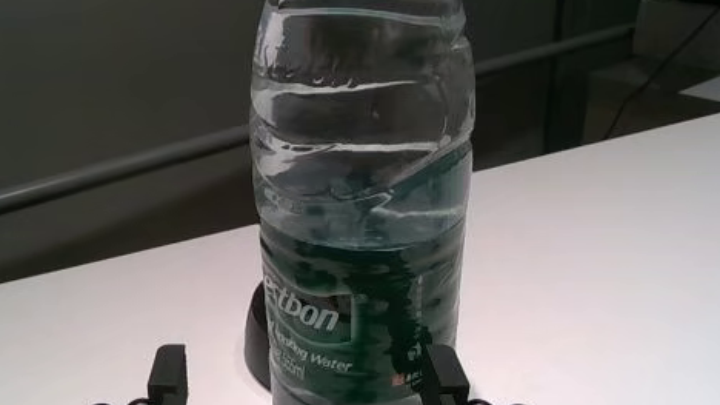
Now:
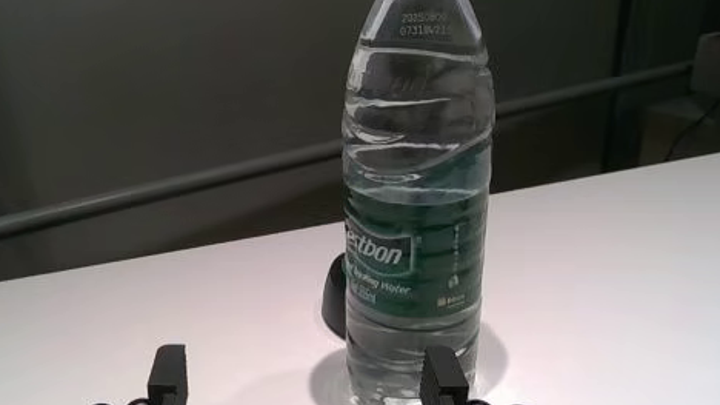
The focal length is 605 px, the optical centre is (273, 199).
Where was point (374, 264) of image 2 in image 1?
[300, 327]
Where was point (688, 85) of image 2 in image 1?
[630, 49]
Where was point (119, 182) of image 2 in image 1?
[24, 174]
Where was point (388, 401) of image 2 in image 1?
out of view
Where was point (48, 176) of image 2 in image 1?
out of view
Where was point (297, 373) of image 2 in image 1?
out of view
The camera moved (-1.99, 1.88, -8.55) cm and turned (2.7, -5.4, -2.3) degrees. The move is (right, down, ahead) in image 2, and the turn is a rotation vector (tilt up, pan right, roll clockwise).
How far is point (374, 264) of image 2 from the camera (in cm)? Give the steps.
Match in image 1: (300, 327)
Lens distortion: small
Corrected for the turn = (300, 327) rotated by (-2.7, 5.4, 2.3) degrees = (352, 360)
Disparity in y = 360 - 264 = 96 px
Pixels from centre = 360 - 199 = 161 px
Depth = (focal length * move down - pixels from centre * move ahead) / disparity = (605 * 1.88 - 161 * (-8.55)) / 96 = (1137.4 - (-1376.55)) / 96 = 2513.95 / 96 = 26.2 cm
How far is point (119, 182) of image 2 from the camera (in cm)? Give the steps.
Match in image 1: (24, 174)
Lens distortion: small
Corrected for the turn = (24, 174) rotated by (-2.7, 5.4, 2.3) degrees = (89, 194)
Disparity in x = 89 - 119 = -30 px
Pixels from centre = 89 - 273 = -184 px
Depth = (focal length * move right - pixels from centre * move ahead) / disparity = (605 * (-1.99) - (-184) * (-8.55)) / (-30) = (-1203.95 - 1573.2) / (-30) = -2777.15 / (-30) = 92.6 cm
